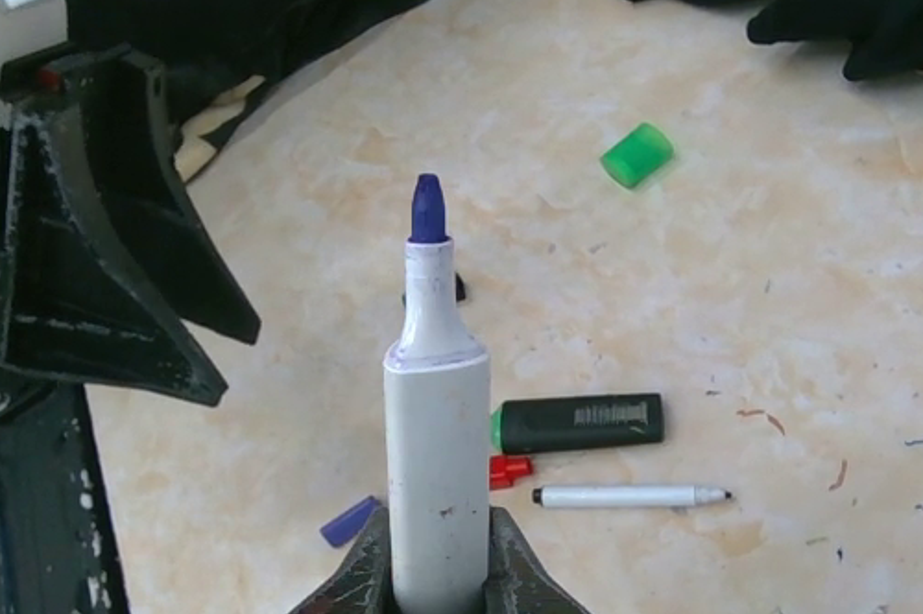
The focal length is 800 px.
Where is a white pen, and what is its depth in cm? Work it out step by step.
Position in the image: (560, 495)
Edge pixels: (532, 496), (731, 496)
Size in pixels = 731 − 532 = 199 px
Real size ≈ 8.5 cm
Depth = focal length × real size / size in pixels = 800 × 8.5 / 199 = 34.2 cm
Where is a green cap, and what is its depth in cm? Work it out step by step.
Position in the image: (641, 152)
Edge pixels: (612, 176), (663, 136)
Size in pixels = √((663 − 612)² + (176 − 136)²) = 65 px
Real size ≈ 3.4 cm
Depth = focal length × real size / size in pixels = 800 × 3.4 / 65 = 41.8 cm
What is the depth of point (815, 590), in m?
0.307
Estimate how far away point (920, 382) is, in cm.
33.0
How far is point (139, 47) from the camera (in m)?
0.522
